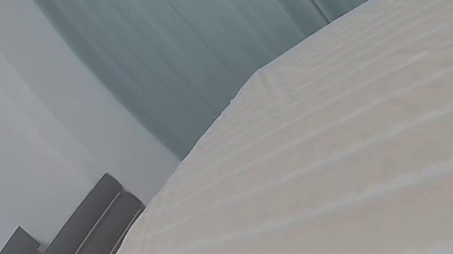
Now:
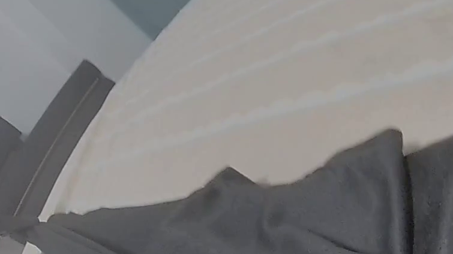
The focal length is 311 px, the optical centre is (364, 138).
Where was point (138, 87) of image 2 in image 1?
[153, 241]
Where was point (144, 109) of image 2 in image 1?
out of view
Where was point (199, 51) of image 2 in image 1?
[214, 222]
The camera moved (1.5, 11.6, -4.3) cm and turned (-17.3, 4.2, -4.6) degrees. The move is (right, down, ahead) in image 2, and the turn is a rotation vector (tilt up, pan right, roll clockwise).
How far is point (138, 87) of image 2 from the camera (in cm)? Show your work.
In image 1: (153, 241)
Lens distortion: too large to triangulate
Depth ≈ 56.0 cm
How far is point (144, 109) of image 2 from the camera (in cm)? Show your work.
In image 1: out of view, so can't triangulate
Depth ≈ 43.8 cm
